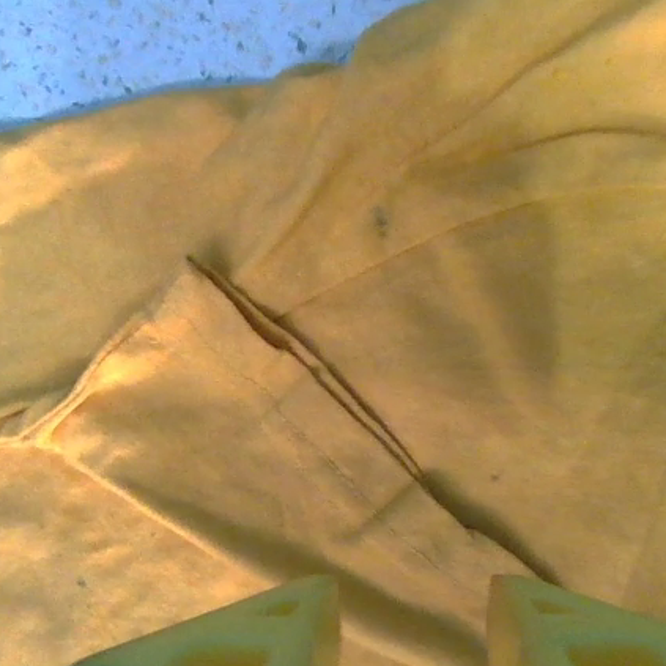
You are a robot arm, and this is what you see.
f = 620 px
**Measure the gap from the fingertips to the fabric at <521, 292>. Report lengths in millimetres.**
94 mm.

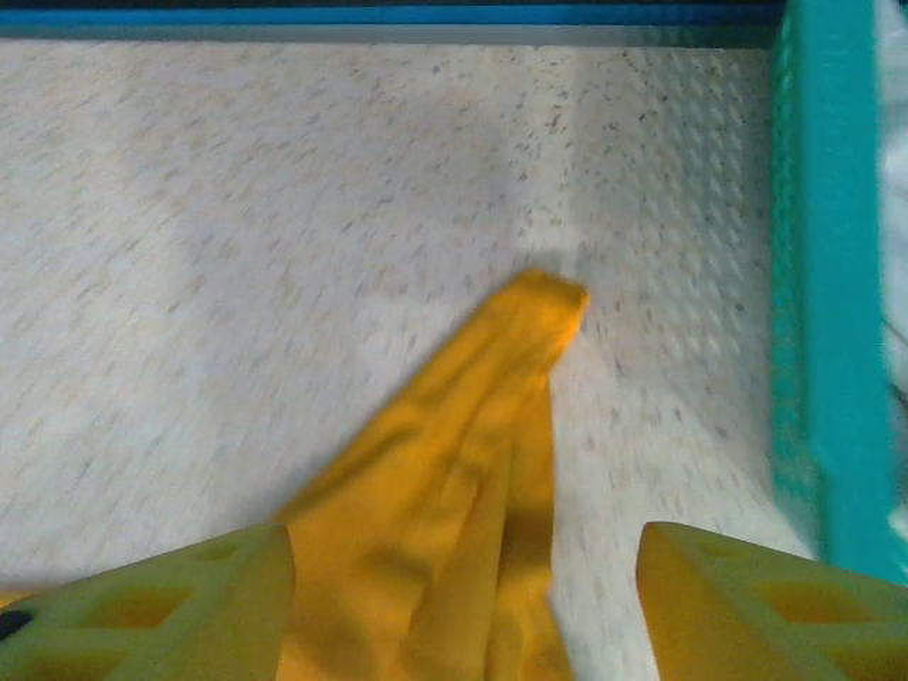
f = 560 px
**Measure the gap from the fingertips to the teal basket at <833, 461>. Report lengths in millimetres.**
75 mm.

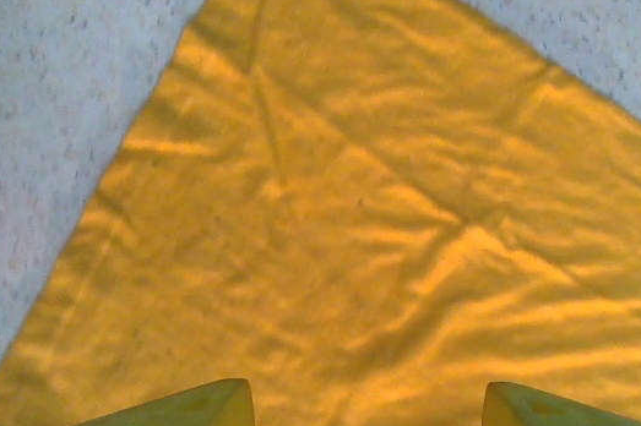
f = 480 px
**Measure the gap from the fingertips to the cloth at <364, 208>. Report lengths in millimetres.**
194 mm.

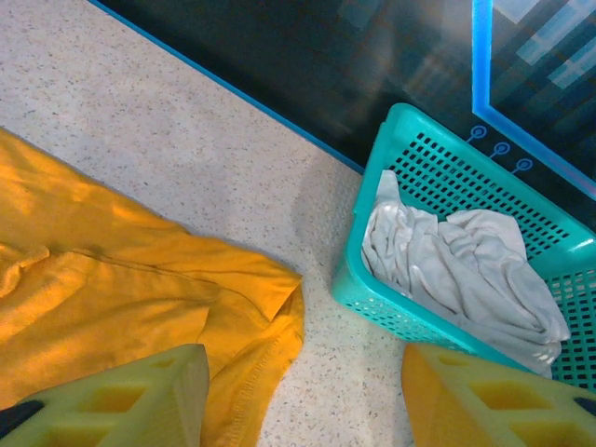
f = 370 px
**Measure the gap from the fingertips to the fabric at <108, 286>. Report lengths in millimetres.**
254 mm.

